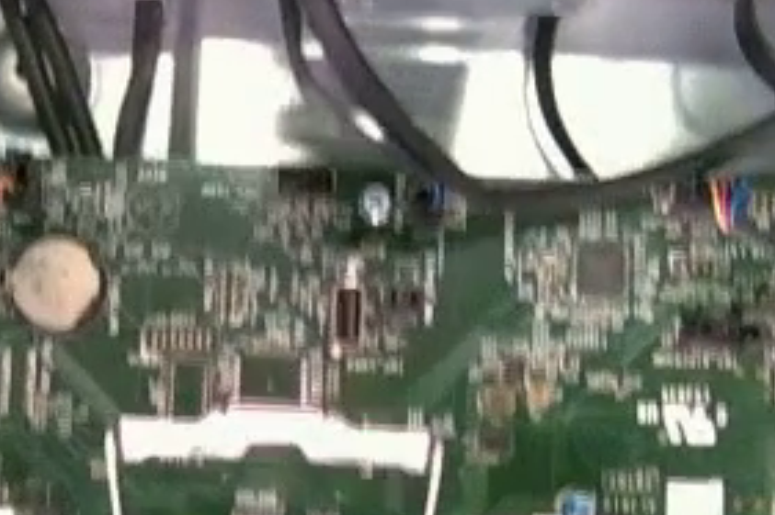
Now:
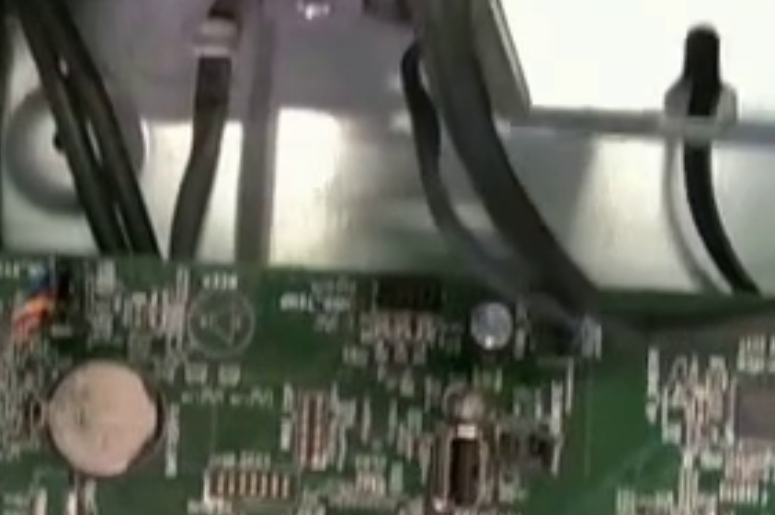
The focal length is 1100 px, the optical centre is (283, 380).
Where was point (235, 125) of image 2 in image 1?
[167, 55]
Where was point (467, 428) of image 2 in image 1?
[351, 281]
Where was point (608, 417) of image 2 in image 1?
[472, 279]
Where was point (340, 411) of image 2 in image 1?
[252, 278]
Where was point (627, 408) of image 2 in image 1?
[488, 272]
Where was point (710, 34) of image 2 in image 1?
out of view
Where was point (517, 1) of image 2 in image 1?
out of view
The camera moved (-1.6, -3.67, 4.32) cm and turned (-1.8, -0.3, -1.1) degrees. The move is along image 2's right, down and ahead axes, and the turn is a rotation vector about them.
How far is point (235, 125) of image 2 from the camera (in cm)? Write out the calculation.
Match in image 1: (167, 55)
Lens distortion: small
With the camera's turn undone = (167, 55) rotated by (1.8, 0.3, 1.1) degrees = (178, 15)
Parallax in y = 15 - 125 = -110 px
Pixels from centre = 15 - 380 = -365 px
Depth = (focal length * move down - pixels from centre * move ahead) / parallax = (1100 * (-3.67) - (-365) * 4.32) / (-110) = (-4037 - (-1576.8)) / (-110) = -2460.2 / (-110) = 22.4 cm
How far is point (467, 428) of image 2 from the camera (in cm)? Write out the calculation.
Match in image 1: (351, 281)
Lens distortion: small
With the camera's turn undone = (351, 281) rotated by (1.8, 0.3, 1.1) degrees = (359, 247)
Parallax in y = 247 - 428 = -181 px
Pixels from centre = 247 - 380 = -133 px
Depth = (focal length * move down - pixels from centre * move ahead) / parallax = (1100 * (-3.67) - (-133) * 4.32) / (-181) = (-4037 - (-574.56)) / (-181) = -3462.44 / (-181) = 19.1 cm
